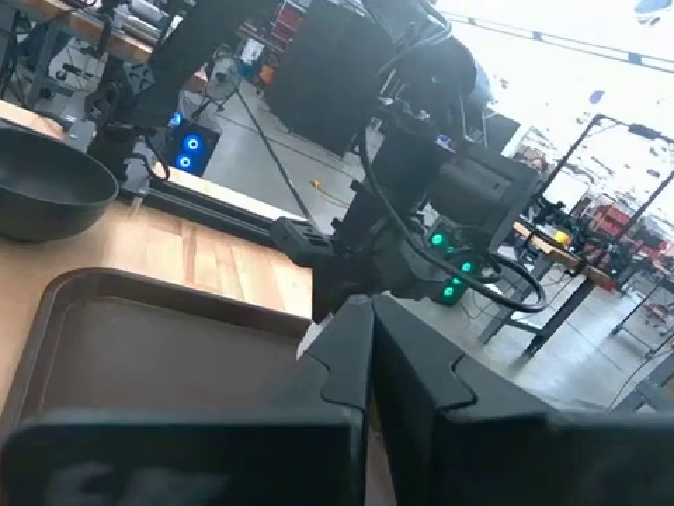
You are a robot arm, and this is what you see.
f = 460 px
Query: Estimate the sideways and vertical offset of the tray at (x=145, y=345) from the gripper's line of sight.
Result: The end effector points straight at the tray at (x=145, y=345) after shifting 180 mm left and 178 mm down.
Query: How far ahead of your fingertips is the tray at (x=145, y=345), counting only the way the gripper faces?
Result: Moving straight along its axis, the tool tip reaches the level of the tray at (x=145, y=345) after 275 mm.
